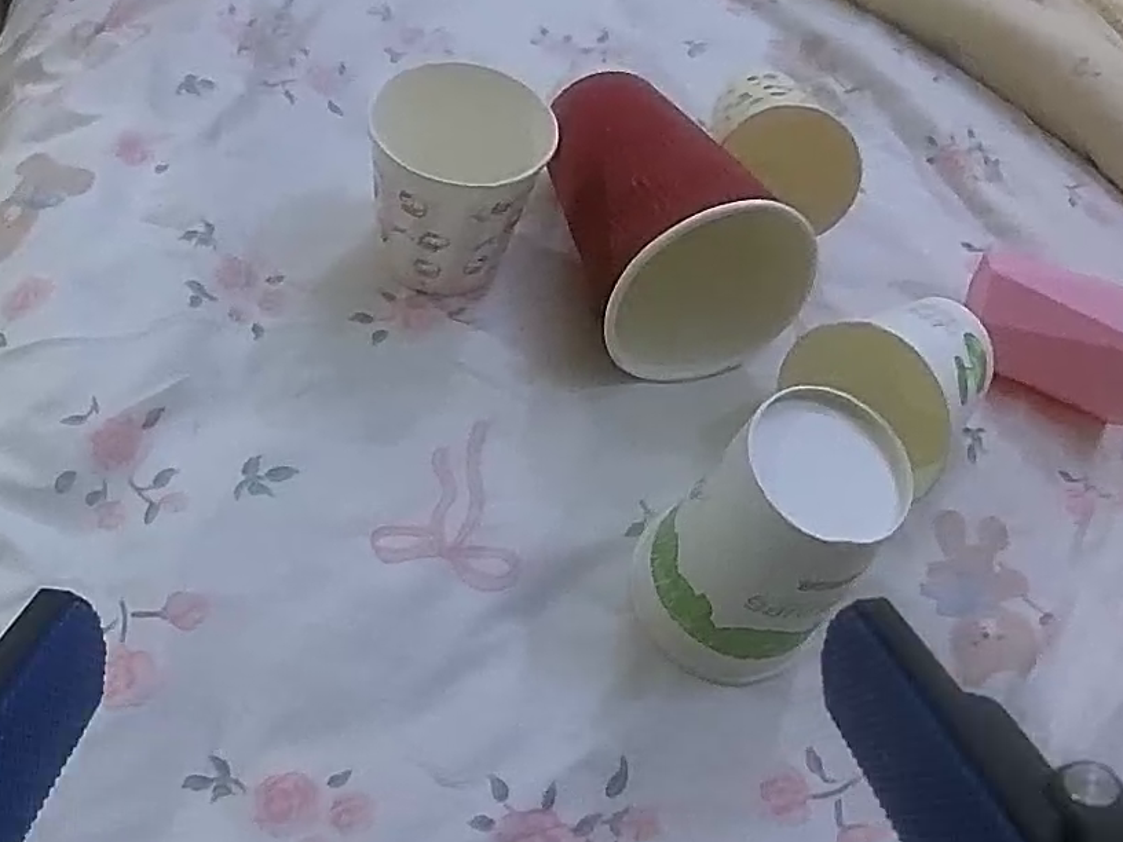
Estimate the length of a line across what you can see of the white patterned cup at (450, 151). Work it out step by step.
Actual span: about 8.8 cm
Edges: (392, 270), (492, 69)
Apparent span = sqrt((492 - 392)^2 + (270 - 69)^2) = 225 px
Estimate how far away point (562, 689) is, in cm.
24.5
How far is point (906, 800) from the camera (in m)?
0.078
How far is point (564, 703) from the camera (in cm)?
24.2
